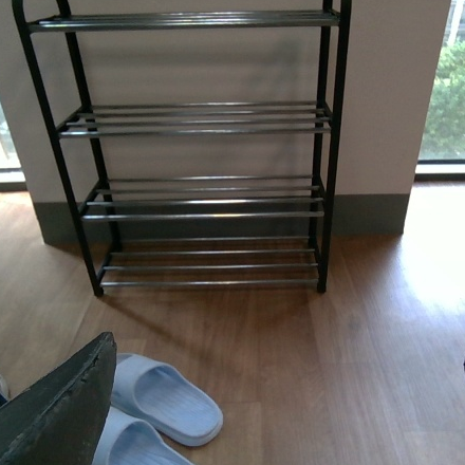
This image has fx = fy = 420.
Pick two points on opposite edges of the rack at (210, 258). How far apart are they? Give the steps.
True size ≈ 49.3 cm
Edge pixels: (51, 145), (338, 145)
Size in the image = 338 − 51 = 287 px
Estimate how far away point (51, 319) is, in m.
0.840
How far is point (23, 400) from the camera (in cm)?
7.3
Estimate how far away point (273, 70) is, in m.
0.853
